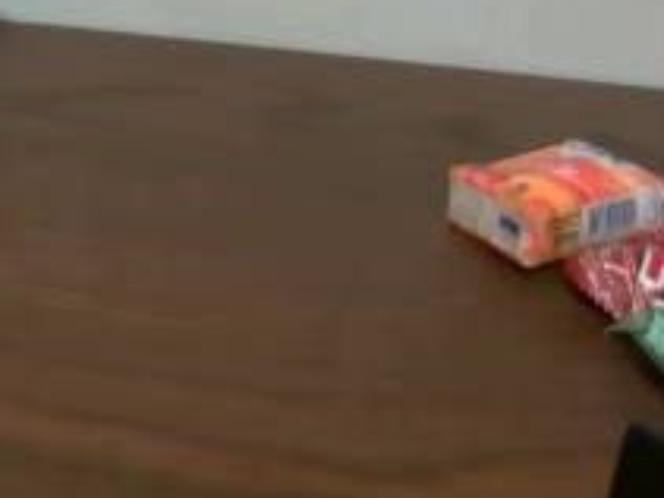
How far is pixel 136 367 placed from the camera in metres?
0.393

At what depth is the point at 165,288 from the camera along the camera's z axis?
1.448ft

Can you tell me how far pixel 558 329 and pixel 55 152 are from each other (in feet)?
0.855

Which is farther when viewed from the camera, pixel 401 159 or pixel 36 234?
pixel 401 159

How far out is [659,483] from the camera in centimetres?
10.1

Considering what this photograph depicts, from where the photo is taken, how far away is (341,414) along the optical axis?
0.392 meters

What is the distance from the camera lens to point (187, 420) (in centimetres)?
37.1

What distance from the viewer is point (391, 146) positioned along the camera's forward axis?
60.6cm

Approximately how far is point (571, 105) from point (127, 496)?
45.3 cm

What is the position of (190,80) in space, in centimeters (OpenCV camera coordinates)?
(-9.0, -10.7, 64.8)

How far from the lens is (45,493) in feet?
1.072

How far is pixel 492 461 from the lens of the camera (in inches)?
15.09

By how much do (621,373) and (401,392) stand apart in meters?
0.093

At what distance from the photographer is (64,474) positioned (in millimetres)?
335

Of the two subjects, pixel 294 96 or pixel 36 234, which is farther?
pixel 294 96

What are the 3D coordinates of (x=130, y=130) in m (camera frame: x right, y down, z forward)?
(-0.114, -0.067, 0.572)

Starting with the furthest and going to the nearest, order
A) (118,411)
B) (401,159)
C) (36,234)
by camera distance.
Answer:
(401,159) → (36,234) → (118,411)

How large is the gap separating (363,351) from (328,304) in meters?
0.034

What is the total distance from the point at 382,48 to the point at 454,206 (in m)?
0.217

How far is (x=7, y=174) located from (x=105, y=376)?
170mm

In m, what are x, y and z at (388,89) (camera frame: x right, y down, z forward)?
(0.033, -0.102, 0.676)

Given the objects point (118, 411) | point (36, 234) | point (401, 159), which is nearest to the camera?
point (118, 411)

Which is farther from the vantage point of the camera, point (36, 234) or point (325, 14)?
point (325, 14)
